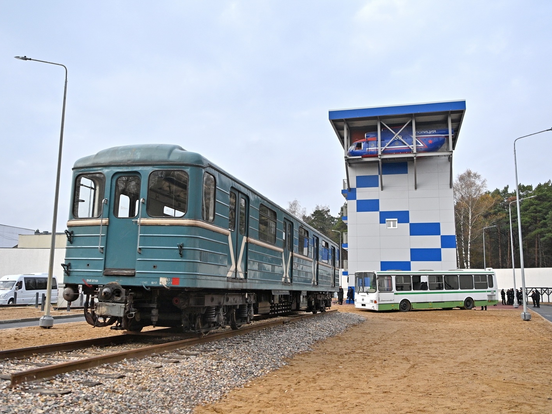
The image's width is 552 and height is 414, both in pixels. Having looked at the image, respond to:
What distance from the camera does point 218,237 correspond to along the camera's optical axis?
8.93m

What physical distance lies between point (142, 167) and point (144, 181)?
0.26 m

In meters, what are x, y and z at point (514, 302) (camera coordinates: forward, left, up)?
(33.78, -16.43, -6.59)

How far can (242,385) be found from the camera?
6.60m

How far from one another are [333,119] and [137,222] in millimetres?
25529

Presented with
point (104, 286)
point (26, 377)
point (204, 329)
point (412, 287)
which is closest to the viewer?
point (26, 377)

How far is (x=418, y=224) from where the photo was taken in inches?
1233

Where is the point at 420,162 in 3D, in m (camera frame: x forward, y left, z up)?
(31.98, -9.43, 2.91)

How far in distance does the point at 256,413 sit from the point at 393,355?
544 centimetres

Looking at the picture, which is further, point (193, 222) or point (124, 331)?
point (124, 331)

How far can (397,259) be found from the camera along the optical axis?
1237 inches

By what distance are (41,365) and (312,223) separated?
2652 inches

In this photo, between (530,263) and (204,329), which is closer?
(204,329)

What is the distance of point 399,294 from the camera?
25.6 metres

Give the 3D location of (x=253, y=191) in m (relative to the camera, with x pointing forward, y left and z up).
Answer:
(11.08, 0.53, 0.35)

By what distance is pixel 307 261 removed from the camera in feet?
54.3

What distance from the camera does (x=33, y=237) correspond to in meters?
43.2

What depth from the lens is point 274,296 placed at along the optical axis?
13574 mm

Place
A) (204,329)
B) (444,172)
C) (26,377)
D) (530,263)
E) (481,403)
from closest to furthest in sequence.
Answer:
(26,377)
(481,403)
(204,329)
(444,172)
(530,263)

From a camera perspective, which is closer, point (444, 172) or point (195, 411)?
point (195, 411)

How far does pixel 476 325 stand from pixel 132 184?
46.8ft

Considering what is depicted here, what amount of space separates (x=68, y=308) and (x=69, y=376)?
14033 millimetres

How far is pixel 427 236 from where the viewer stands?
102 ft
